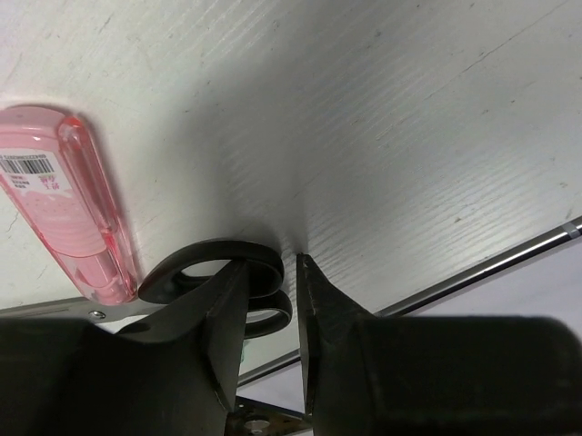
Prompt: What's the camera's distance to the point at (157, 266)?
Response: 14.4 centimetres from the camera.

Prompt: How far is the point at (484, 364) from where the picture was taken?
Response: Maybe 3.2 centimetres.

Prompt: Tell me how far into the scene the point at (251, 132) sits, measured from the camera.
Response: I'd estimate 10.6 centimetres.

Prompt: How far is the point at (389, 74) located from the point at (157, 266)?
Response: Looks like 10.9 centimetres.

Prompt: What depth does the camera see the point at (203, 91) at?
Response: About 9.6 centimetres from the camera.

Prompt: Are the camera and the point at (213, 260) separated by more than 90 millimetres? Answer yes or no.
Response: yes

